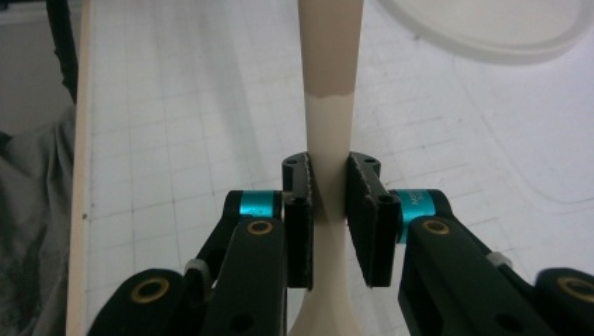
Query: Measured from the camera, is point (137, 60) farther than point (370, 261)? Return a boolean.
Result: True
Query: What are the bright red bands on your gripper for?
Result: The bands on my gripper are teal-blue, not red, and I can't tell what they're for.
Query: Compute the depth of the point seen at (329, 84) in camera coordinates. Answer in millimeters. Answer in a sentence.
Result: The z-distance from the camera to the point seen at (329, 84) is 79 mm.
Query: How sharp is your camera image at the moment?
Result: Somewhat soft and slightly grainy.
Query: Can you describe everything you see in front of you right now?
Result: My two black gripper fingers are closed around a long, pale, cream-coloured object that has a tan upper part and flares out at the bottom. Below it is a white surface marked with a faint grid, with a round white item at the top right. Some grey fabric is visible beyond the edge of the surface on the left.
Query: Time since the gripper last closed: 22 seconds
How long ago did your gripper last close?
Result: My gripper last closed 22 seconds ago.
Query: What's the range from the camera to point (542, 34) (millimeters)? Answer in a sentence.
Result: The scene depth at point (542, 34) is 253 mm.
